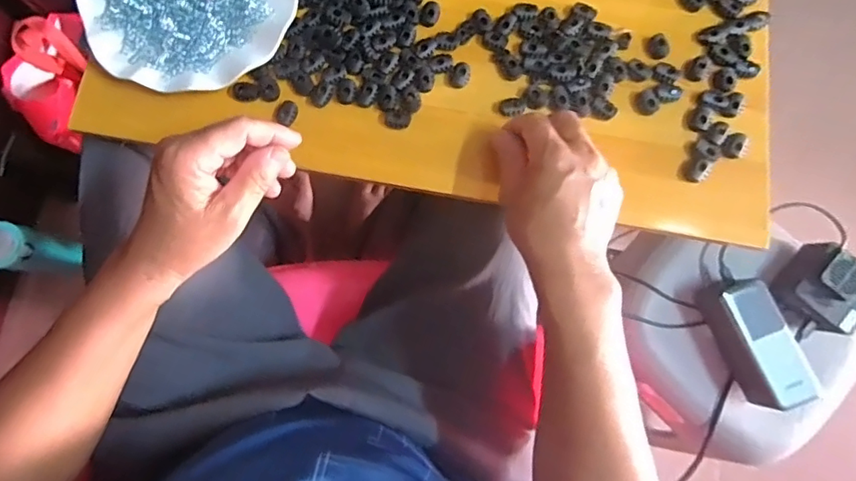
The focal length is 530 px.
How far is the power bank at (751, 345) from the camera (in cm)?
58.8
